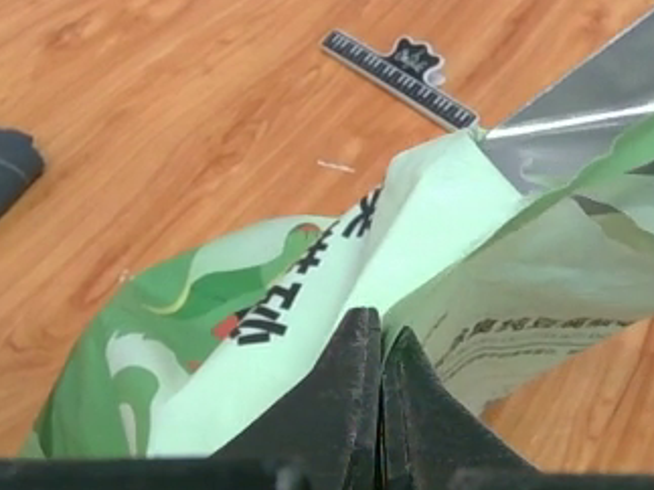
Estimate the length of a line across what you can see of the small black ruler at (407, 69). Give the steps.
Real size ≈ 4.7 cm
Edges: (391, 94), (424, 43)
Apparent size = √((424 − 391)² + (94 − 43)²) = 61 px
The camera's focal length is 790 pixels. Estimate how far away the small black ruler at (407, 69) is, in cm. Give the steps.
Distance from the camera = focal length × real size ÷ apparent size = 790 × 4.7 ÷ 61 = 60.9 cm
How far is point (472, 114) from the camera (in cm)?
56.3
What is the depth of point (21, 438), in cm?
39.5
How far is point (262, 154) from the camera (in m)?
0.54
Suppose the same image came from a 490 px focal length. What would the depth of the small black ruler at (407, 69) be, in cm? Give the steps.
Distance from the camera = focal length × real size ÷ apparent size = 490 × 4.7 ÷ 61 = 37.8 cm
